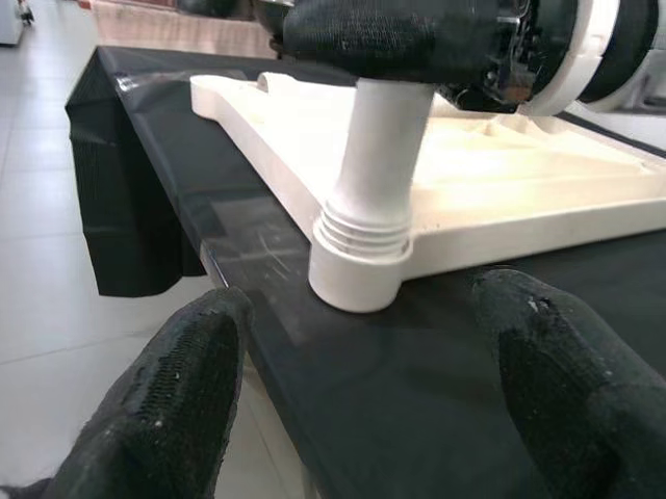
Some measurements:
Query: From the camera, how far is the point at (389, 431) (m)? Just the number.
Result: 0.172
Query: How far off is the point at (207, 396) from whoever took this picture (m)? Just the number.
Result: 0.072
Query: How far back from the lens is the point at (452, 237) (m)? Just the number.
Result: 0.239
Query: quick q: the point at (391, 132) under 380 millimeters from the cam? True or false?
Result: True.
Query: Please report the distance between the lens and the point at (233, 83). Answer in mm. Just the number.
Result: 397
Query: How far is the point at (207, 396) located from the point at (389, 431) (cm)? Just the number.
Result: 12.0
